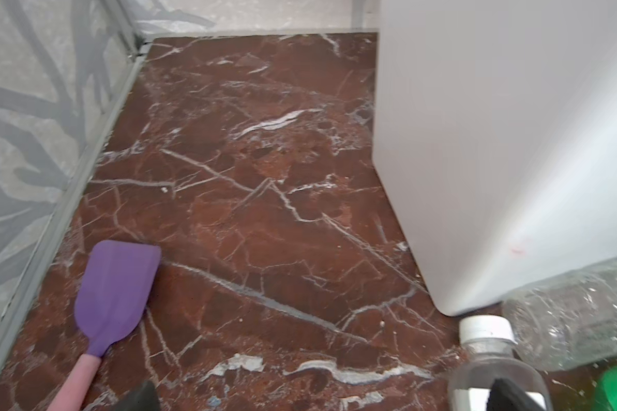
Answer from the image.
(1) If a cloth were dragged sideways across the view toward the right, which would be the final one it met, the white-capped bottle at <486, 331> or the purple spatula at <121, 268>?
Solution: the white-capped bottle
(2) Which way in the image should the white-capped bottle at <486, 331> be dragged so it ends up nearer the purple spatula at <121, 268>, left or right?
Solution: left
